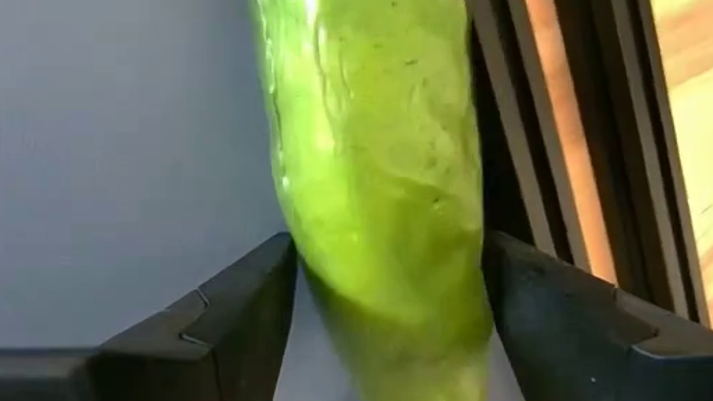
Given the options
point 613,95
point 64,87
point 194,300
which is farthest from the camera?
point 613,95

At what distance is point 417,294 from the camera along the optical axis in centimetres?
9.0

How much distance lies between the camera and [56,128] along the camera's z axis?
0.309 feet

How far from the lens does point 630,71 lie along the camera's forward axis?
0.149 metres

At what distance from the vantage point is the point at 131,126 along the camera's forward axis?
0.328 ft

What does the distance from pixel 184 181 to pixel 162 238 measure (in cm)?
1.4

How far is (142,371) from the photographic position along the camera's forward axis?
0.042 metres

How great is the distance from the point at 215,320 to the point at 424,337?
0.045 m

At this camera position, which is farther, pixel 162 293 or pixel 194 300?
pixel 162 293

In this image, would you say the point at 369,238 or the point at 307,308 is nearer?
the point at 369,238

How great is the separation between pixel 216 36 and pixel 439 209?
6.6 cm

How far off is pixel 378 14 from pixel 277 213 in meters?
0.059

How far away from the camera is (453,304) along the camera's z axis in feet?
0.300

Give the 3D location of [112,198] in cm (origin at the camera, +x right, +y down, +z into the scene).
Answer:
(-5.4, -0.1, 10.0)

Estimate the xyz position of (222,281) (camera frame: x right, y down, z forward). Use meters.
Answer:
(-0.023, 0.014, 0.077)

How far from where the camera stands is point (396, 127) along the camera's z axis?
0.081m

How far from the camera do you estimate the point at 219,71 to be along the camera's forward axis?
0.349 ft

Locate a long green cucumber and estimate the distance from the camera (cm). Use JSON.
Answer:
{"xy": [375, 197], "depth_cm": 8.4}
